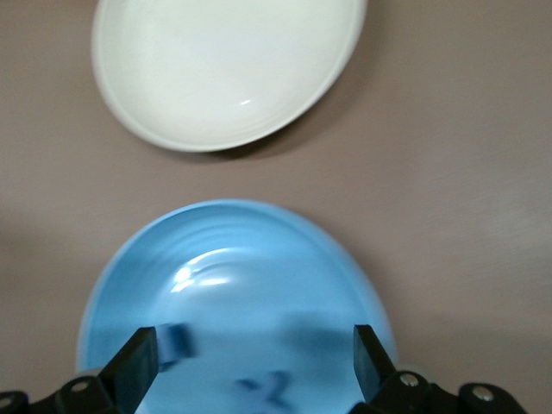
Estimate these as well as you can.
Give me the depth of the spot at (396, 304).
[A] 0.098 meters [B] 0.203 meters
[B] 0.203 meters
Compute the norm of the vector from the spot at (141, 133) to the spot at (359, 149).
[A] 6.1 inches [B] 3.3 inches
[A] 6.1 inches
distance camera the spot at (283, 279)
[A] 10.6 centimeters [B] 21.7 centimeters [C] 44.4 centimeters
[B] 21.7 centimeters
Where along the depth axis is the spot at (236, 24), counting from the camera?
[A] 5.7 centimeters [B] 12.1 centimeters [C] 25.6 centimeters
[C] 25.6 centimeters
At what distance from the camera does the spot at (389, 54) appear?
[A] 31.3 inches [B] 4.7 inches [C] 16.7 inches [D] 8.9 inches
[D] 8.9 inches
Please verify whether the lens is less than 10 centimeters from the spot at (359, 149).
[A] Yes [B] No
[B] No
